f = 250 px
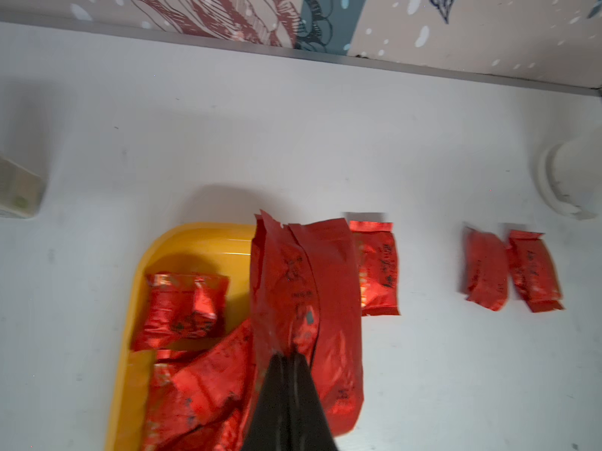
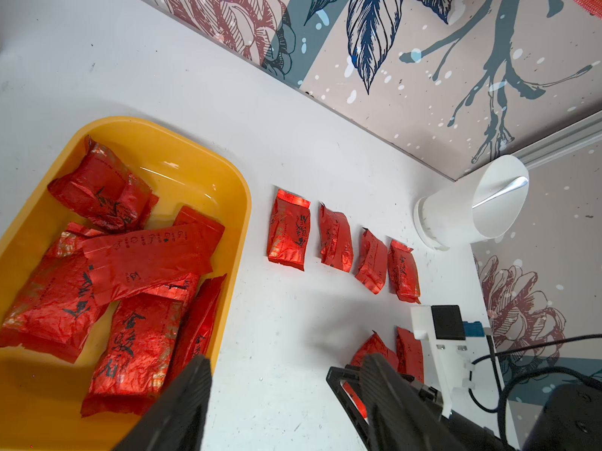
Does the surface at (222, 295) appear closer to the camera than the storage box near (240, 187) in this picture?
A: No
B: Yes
B
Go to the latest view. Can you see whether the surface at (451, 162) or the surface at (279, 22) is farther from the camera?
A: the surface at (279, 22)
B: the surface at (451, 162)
B
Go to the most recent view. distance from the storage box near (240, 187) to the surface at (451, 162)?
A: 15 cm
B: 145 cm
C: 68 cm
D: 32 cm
C
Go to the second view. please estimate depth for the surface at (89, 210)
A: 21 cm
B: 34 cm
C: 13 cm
A
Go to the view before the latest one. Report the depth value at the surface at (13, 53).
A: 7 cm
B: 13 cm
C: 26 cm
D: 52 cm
C
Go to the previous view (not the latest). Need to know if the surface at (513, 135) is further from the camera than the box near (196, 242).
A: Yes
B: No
A
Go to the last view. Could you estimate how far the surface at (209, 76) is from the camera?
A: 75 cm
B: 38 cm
B
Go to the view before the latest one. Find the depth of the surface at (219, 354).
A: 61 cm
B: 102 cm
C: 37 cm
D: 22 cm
D
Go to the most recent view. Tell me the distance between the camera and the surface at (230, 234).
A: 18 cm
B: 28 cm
B
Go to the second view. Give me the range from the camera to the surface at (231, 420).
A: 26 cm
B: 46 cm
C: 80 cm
A
